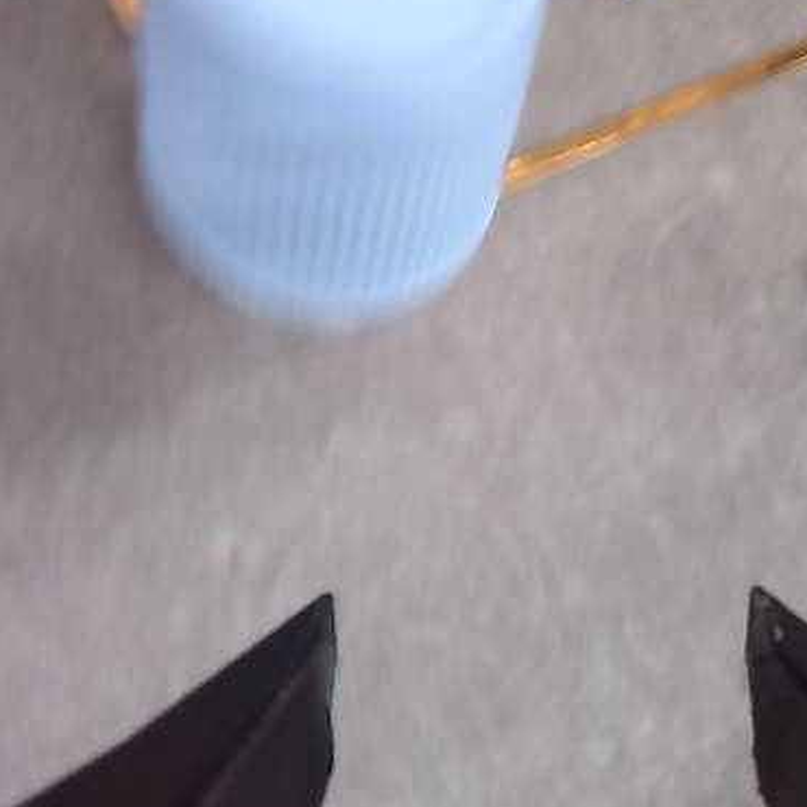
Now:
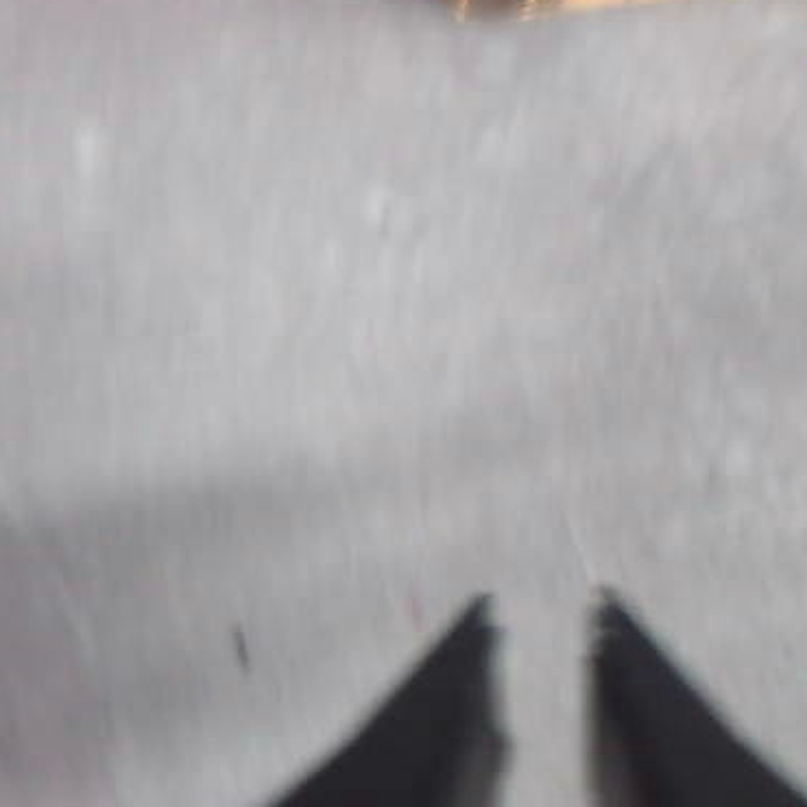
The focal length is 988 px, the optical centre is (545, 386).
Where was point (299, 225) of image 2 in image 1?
[145, 598]
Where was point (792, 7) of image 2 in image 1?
[680, 153]
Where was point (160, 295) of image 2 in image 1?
[11, 721]
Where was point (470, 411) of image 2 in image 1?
[357, 757]
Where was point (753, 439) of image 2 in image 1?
[658, 705]
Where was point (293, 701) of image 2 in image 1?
out of view
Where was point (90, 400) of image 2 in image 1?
out of view
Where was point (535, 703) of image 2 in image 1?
out of view
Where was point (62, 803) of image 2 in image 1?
out of view
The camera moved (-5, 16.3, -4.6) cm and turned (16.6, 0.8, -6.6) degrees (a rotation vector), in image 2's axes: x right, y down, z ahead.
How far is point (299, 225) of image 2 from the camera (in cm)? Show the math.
Match in image 1: (145, 598)
Lens distortion: small
Without the rotation = (145, 598) rotated by (-16.6, -0.8, 6.6) degrees = (43, 872)
Shift in y = 872 - 225 = 647 px
Pixels from centre = 872 - 386 = 486 px
Depth = (focal length * move down - pixels from centre * move ahead) / shift = (988 * 16.3 - 486 * (-4.6)) / 647 = (16104.4 - (-2235.6)) / 647 = 18340 / 647 = 28.3 cm
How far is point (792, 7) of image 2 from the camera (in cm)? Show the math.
Match in image 1: (680, 153)
Lens distortion: small
Without the rotation = (680, 153) rotated by (-16.6, -0.8, 6.6) degrees = (672, 459)
Shift in y = 459 - 7 = 452 px
Pixels from centre = 459 - 386 = 73 px
Depth = (focal length * move down - pixels from centre * move ahead) / shift = (988 * 16.3 - 73 * (-4.6)) / 452 = (16104.4 - (-335.8)) / 452 = 16440.2 / 452 = 36.4 cm
